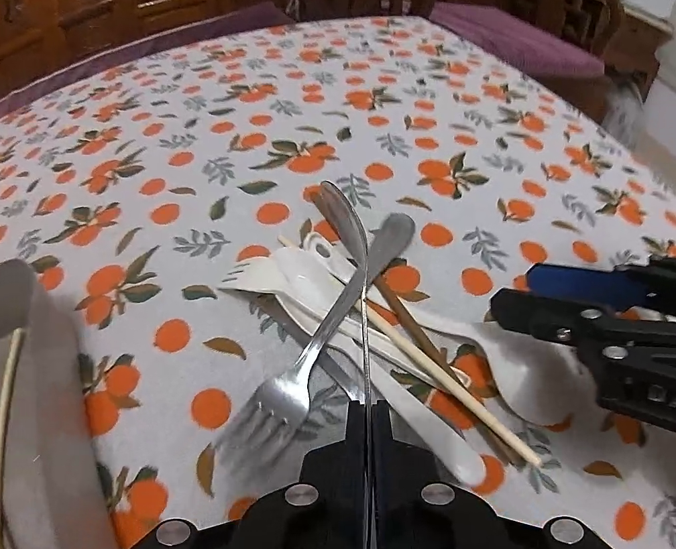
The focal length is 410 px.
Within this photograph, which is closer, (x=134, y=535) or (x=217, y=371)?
(x=134, y=535)

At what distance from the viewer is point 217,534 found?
2.73 inches

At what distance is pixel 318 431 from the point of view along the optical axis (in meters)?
0.179

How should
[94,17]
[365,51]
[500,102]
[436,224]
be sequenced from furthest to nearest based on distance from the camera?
[94,17] → [365,51] → [500,102] → [436,224]

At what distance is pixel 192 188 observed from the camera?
11.46 inches

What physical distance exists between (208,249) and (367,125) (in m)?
0.185

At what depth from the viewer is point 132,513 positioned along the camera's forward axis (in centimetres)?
14.9

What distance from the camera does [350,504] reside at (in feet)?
0.254

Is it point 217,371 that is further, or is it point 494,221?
point 494,221

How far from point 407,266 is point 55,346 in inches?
7.94

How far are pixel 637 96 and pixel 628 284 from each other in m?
1.728

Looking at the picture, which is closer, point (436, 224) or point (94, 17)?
point (436, 224)

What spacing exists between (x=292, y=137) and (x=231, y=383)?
0.220m

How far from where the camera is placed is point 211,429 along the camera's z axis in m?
0.178

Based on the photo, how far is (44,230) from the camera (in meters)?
0.268

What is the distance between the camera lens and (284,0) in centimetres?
101.9

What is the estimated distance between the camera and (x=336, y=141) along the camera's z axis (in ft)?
1.084

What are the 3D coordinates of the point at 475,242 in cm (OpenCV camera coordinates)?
(8.9, -2.2, 25.9)

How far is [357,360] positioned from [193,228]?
144 millimetres

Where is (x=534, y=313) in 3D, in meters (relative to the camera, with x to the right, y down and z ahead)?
(0.079, 0.015, 0.152)

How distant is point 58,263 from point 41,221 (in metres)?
0.066

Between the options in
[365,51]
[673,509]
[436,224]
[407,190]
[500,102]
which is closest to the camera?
[673,509]

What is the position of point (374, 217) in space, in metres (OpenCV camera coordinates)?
(0.024, -0.038, 0.270)
